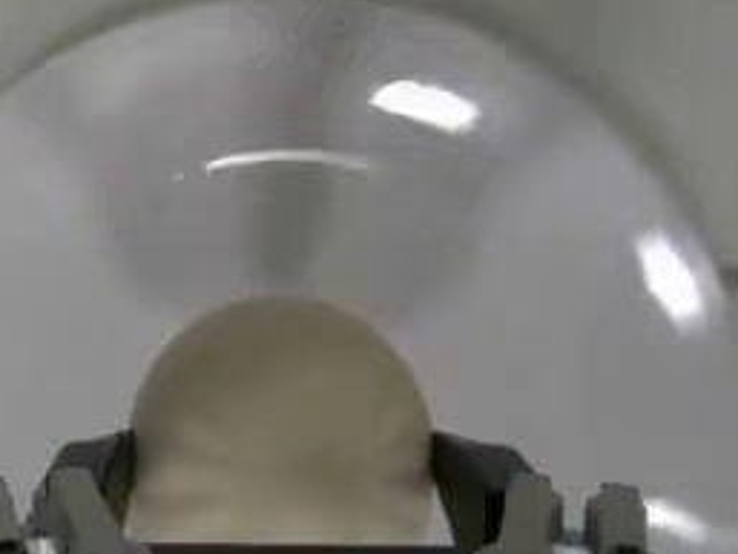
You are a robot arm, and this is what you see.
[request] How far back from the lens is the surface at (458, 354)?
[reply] 0.358m or so.
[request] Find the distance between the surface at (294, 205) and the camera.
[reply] Around 0.334m.
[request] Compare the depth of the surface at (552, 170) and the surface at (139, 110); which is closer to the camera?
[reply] Should be the surface at (139, 110).
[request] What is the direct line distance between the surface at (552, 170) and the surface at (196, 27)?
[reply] Just about 0.142m.
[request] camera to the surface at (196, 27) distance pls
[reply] Depth: 0.310m.
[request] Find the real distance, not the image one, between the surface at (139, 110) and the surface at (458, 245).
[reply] Somewhere around 0.125m.
